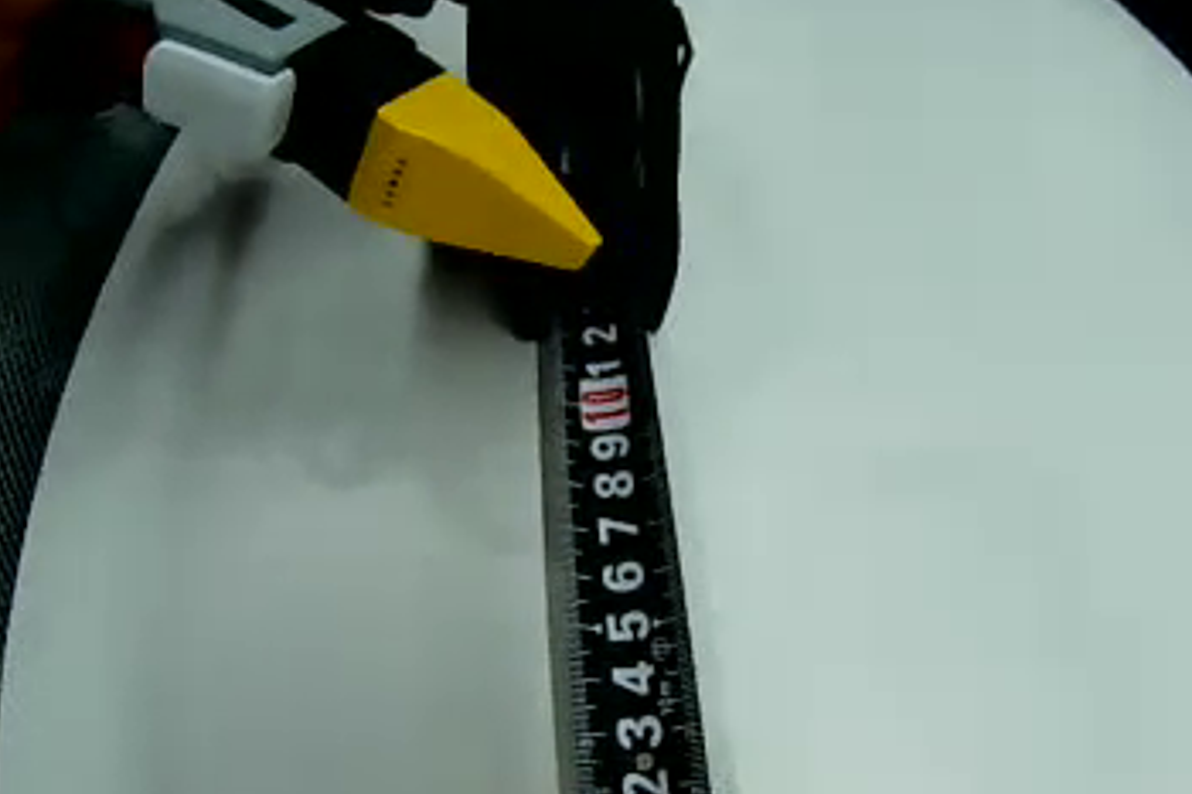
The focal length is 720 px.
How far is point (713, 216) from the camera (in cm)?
20.6
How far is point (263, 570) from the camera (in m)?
0.155
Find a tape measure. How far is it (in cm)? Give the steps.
Position in the image: (624, 666)
Edge pixels: (553, 618), (681, 602)
Size in pixels = √((681 - 553)² + (618 - 602)²) = 129 px
Real size ≈ 2.3 cm
Distance = focal length × real size / size in pixels = 720 × 2.3 / 129 = 12.8 cm
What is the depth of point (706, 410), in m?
0.174
